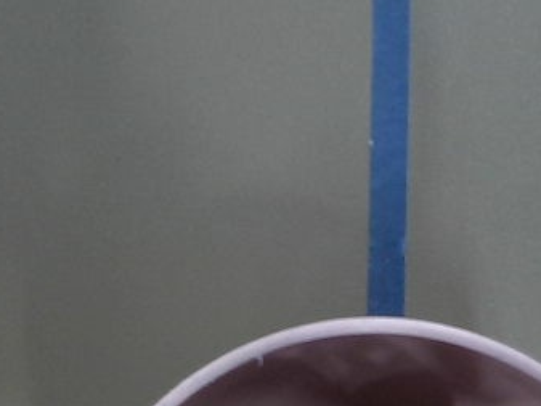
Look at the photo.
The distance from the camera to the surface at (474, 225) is 21.1 cm.
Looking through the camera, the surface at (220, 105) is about 21.2 cm away.
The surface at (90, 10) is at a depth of 21.2 cm.
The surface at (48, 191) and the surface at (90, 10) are 5.2 cm apart.
